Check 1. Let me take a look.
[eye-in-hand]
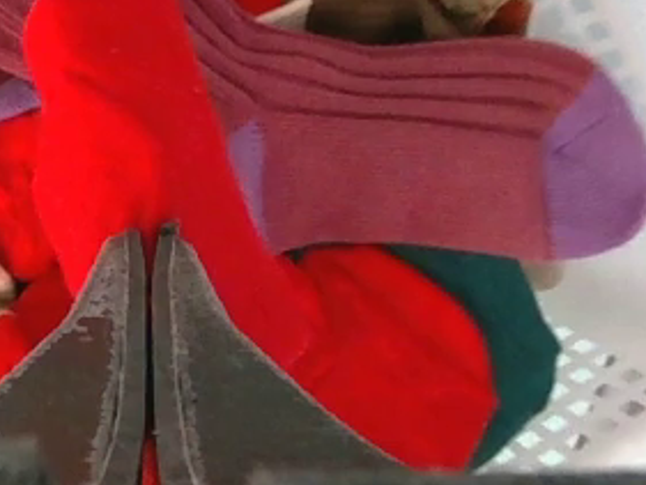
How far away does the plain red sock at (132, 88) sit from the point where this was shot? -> Roughly 15.2 cm.
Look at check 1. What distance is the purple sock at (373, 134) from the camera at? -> Roughly 32.3 cm.
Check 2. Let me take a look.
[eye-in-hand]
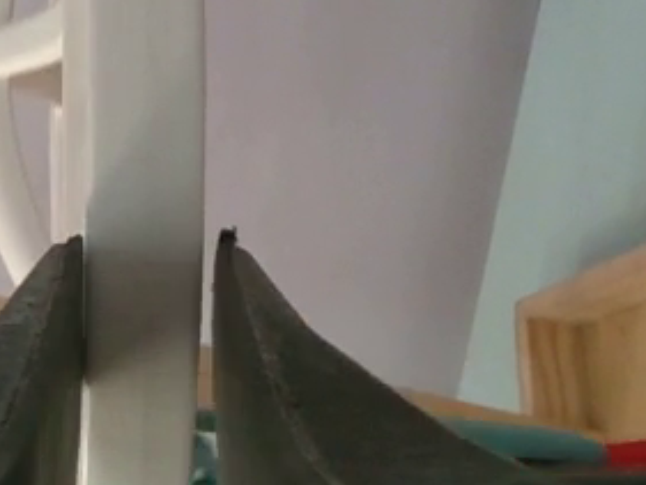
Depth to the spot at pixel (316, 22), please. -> Roughly 90.2 cm.
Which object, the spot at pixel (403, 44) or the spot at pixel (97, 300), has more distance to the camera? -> The spot at pixel (403, 44).
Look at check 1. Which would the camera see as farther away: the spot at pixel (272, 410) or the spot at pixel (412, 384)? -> The spot at pixel (412, 384).
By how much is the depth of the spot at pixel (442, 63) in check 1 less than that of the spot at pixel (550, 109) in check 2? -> 53.1 cm.
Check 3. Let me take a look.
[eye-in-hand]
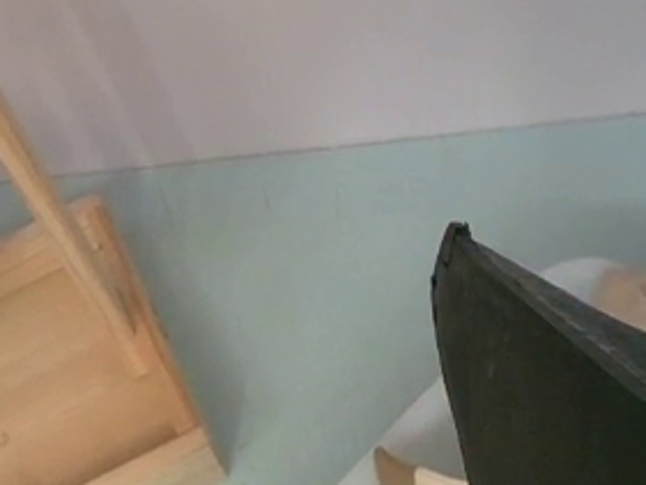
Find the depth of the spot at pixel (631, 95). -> Roughly 77.2 cm.
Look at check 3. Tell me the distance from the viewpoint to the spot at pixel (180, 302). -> Roughly 75.4 cm.
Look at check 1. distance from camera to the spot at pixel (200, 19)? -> Roughly 29.5 cm.
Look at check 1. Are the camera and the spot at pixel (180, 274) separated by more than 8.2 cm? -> Yes.
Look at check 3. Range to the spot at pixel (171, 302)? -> Roughly 75.4 cm.
